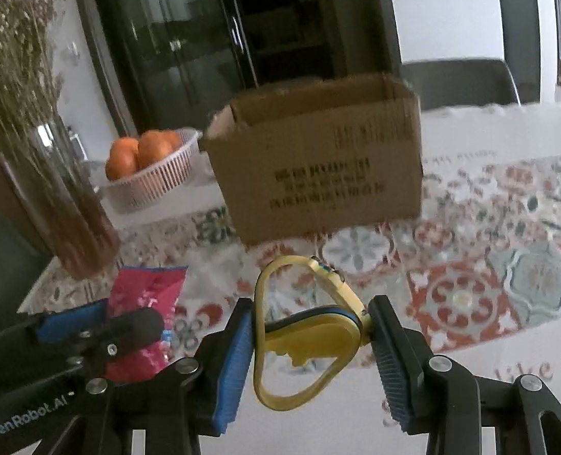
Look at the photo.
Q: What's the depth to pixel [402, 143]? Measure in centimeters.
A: Its depth is about 30.4 cm.
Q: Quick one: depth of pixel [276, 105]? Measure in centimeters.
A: 43.0 cm.
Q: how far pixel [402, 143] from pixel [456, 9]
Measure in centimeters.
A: About 139.8 cm, straight-line.
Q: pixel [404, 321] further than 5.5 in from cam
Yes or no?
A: Yes.
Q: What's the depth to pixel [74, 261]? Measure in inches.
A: Roughly 17.1 in from the viewpoint.
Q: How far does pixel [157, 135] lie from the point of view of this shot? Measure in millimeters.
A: About 579 mm.
